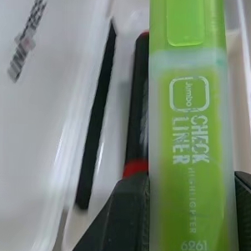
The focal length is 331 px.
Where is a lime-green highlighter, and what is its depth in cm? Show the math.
Location: (193, 143)
Opposite edges: (148, 140), (232, 140)
Span in pixels = 232 - 148 = 84 px
True span ~ 2.5 cm
Depth = focal length * true span / span in pixels = 331 * 2.5 / 84 = 9.9 cm
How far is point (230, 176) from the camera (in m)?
0.094
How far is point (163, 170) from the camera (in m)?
0.095
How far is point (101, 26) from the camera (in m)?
0.202
